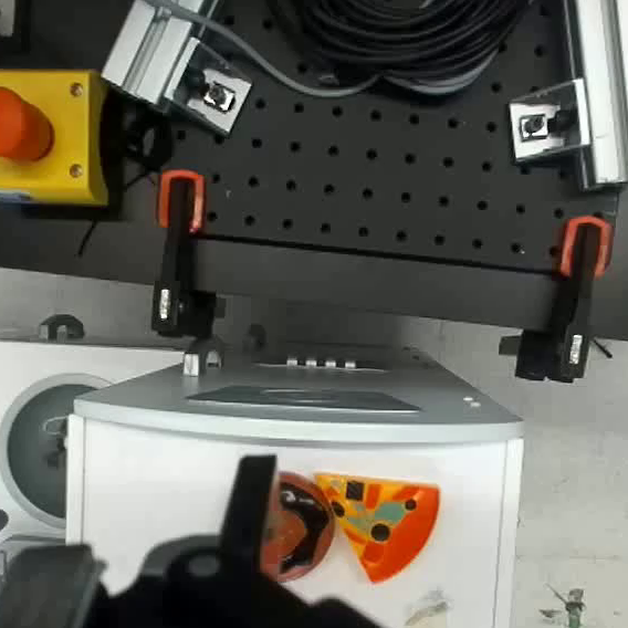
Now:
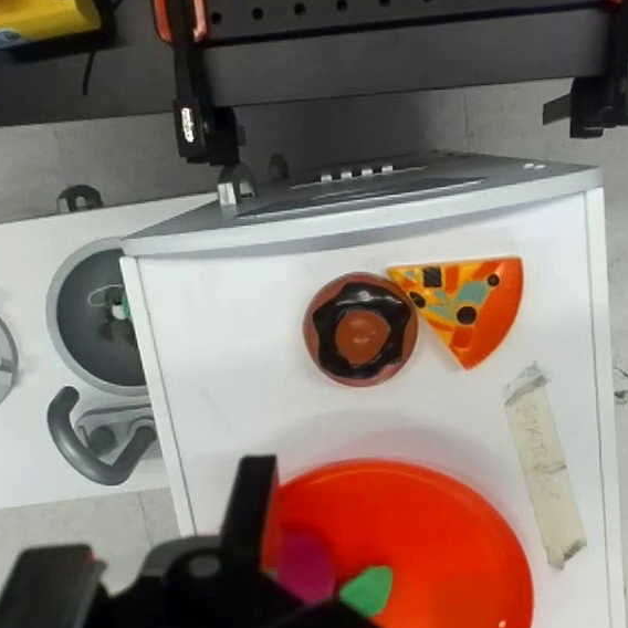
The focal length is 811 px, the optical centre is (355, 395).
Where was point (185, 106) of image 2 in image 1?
[165, 287]
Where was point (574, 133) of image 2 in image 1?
[519, 372]
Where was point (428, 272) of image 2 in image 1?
[352, 485]
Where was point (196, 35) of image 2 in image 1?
[191, 227]
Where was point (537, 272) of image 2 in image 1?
[453, 504]
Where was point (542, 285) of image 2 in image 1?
[455, 517]
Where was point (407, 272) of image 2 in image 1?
[333, 481]
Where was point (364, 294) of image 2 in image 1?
[288, 494]
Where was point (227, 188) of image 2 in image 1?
[193, 359]
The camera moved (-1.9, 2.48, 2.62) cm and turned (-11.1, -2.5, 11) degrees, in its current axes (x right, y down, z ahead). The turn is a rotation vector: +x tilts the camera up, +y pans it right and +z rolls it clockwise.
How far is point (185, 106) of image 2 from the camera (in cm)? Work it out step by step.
Match in image 1: (165, 287)
Lens distortion: small
Corrected for the turn = (165, 287) rotated by (11.1, 2.5, -11) degrees = (162, 161)
Disparity in y = 161 − 106 = 55 px
Pixels from centre = 161 − 395 = -234 px
Depth = (focal length × move down − pixels from centre × move ahead) ÷ disparity = (811 × 2.48 − (-234) × 2.62) ÷ 55 = (2011.28 − (-613.08)) ÷ 55 = 2624.36 ÷ 55 = 47.7 cm
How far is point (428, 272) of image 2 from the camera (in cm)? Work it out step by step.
Match in image 1: (352, 485)
Lens distortion: small
Corrected for the turn = (352, 485) rotated by (11.1, 2.5, -11) degrees = (389, 324)
Disparity in y = 324 − 272 = 52 px
Pixels from centre = 324 − 395 = -71 px
Depth = (focal length × move down − pixels from centre × move ahead) ÷ disparity = (811 × 2.48 − (-71) × 2.62) ÷ 52 = (2011.28 − (-186.02)) ÷ 52 = 2197.3 ÷ 52 = 42.3 cm
